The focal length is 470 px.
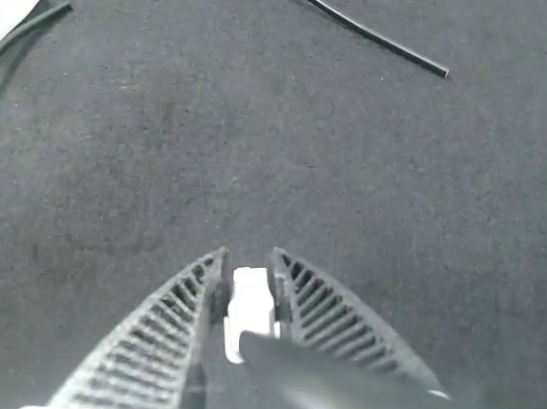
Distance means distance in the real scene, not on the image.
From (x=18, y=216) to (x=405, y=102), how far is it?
19.0 cm

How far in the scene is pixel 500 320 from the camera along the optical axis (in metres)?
0.196

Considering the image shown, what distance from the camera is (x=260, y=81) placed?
0.241 meters

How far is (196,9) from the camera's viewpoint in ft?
0.848

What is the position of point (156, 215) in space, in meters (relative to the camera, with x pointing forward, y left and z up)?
(0.214, 0.053, -0.005)

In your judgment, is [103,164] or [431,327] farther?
[103,164]

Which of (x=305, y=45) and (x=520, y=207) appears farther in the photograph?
(x=305, y=45)

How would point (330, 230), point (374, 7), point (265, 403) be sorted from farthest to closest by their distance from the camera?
point (374, 7) → point (330, 230) → point (265, 403)

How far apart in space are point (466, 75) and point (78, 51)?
20.1 cm

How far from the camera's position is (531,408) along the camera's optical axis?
0.183 metres

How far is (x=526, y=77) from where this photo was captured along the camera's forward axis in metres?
0.241

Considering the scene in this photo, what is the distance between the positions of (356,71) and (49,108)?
0.507 ft

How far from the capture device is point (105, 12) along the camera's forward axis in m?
0.258

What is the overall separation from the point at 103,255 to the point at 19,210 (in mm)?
46

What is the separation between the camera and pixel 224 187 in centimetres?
21.9

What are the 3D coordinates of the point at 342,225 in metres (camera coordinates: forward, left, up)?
(0.212, -0.031, -0.010)

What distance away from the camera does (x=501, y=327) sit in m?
0.195

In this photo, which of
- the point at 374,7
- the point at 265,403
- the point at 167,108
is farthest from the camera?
the point at 374,7

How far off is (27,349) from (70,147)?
9.2 cm

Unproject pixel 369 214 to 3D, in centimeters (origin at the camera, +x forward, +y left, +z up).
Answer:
(21.3, -4.4, -0.4)

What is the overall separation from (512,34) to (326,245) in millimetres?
157

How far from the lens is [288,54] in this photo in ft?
0.810

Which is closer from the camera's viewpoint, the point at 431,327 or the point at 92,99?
the point at 431,327
